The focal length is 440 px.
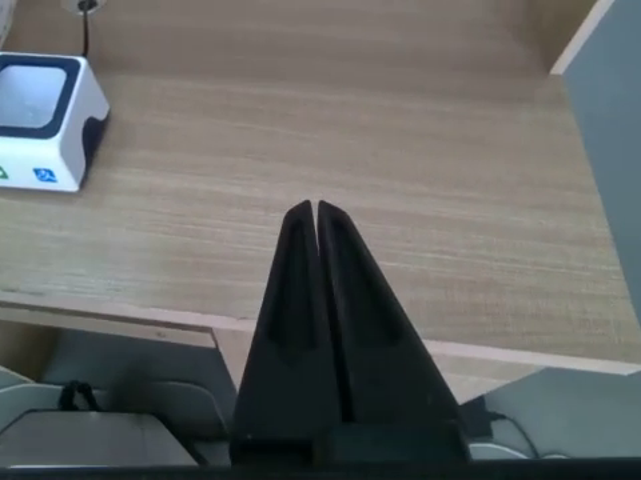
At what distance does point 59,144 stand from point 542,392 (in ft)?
3.81

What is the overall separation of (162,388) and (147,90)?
0.74 metres

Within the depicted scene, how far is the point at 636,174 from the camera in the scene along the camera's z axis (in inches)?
58.99

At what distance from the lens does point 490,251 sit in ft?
1.32

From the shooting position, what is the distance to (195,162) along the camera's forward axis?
0.42 m

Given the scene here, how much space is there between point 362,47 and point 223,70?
170 millimetres

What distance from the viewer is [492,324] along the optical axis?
14.53 inches

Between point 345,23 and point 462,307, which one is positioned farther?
point 345,23

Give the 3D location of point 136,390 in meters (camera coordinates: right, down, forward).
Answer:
(-0.422, 0.345, 0.972)

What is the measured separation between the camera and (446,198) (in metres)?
0.43

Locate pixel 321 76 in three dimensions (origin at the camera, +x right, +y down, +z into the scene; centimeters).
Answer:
(0.0, -18.7, 50.1)

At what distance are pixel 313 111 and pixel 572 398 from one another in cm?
102.9

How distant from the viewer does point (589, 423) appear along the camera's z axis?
1.09m

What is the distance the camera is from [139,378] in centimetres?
98.6

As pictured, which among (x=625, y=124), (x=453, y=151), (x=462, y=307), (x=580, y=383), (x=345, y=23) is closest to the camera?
(x=462, y=307)

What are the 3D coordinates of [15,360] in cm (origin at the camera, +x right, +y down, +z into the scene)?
(-65.1, 25.9, 87.5)

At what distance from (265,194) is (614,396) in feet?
3.71

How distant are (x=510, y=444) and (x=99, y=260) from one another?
101.1cm

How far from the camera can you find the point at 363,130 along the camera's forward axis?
0.46 m

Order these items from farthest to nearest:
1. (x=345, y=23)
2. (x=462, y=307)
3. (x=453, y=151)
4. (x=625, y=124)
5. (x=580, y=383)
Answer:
1. (x=625, y=124)
2. (x=580, y=383)
3. (x=345, y=23)
4. (x=453, y=151)
5. (x=462, y=307)

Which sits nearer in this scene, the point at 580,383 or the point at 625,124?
the point at 580,383

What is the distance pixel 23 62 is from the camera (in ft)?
1.22
